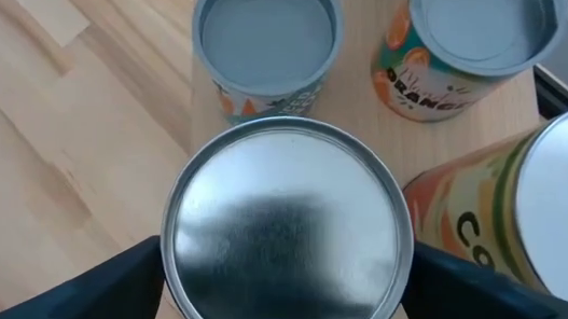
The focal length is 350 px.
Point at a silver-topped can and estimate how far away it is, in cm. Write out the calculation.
Location: (287, 233)
Edges: (168, 208), (406, 279)
Size in the image = sqrt((406 - 168)^2 + (279 - 208)^2) = 248 px
True size ≈ 6.7 cm
Distance = focal length * true size / size in the image = 350 * 6.7 / 248 = 9.5 cm
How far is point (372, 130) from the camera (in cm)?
19.8
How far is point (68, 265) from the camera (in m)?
0.345
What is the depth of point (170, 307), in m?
0.335
